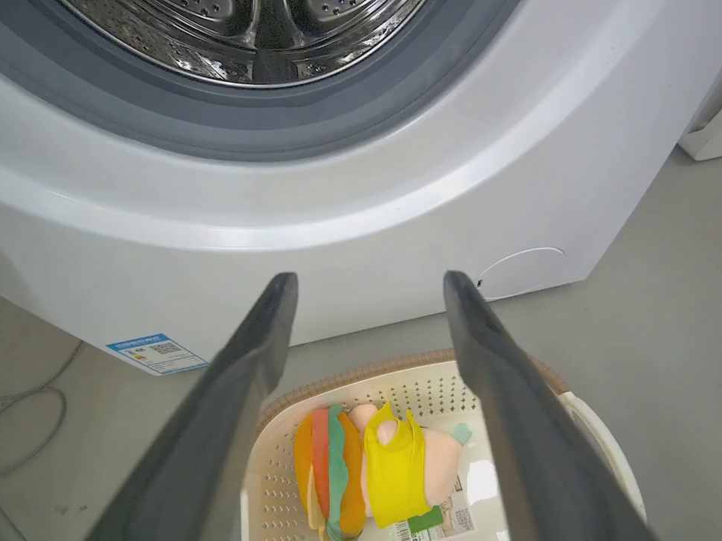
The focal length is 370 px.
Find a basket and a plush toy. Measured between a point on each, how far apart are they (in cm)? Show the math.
Basket: pixel (414, 382), depth ≈ 36.2 cm
Plush toy: pixel (377, 463), depth ≈ 33.2 cm
Gap across the image ≈ 7.4 cm
Depth gap = 36.2 - 33.2 = 3.0 cm
Distance = √(gap across the image² + depth gap²) = √(7.4² + 3.0²) = 8.0 cm
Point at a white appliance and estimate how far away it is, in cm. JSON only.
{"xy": [146, 171], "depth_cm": 26.6}
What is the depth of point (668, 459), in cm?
39.4
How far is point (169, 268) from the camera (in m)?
0.322
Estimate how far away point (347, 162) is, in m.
0.290
